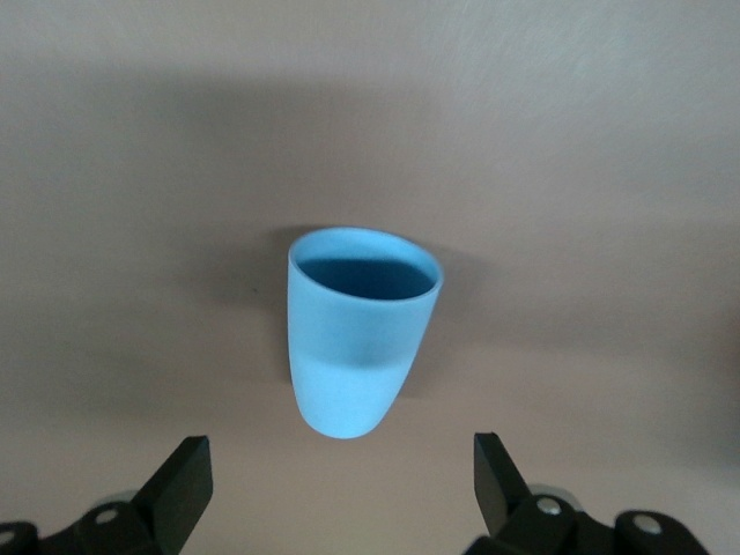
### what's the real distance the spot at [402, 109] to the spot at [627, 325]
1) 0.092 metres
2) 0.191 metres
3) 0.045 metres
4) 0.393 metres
2

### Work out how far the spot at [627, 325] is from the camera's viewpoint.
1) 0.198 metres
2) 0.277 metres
2

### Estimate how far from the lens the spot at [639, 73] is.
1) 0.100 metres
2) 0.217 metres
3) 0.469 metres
2

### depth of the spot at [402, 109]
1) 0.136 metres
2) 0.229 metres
2

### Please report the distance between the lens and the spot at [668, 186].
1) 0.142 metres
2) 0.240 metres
2

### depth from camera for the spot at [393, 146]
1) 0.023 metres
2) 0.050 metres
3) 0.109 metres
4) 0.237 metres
4

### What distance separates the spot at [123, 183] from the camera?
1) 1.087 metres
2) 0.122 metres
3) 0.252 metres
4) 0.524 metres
3

